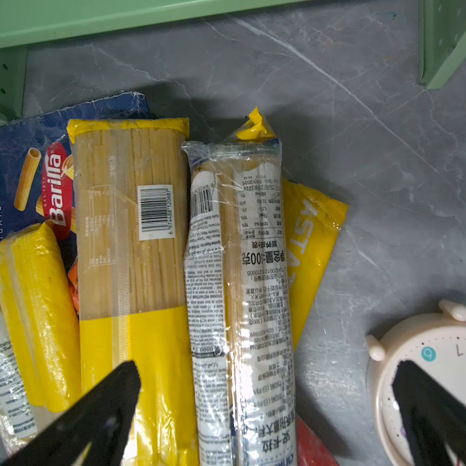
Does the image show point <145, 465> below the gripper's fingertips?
yes
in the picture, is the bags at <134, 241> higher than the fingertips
yes
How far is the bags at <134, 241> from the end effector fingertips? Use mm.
135
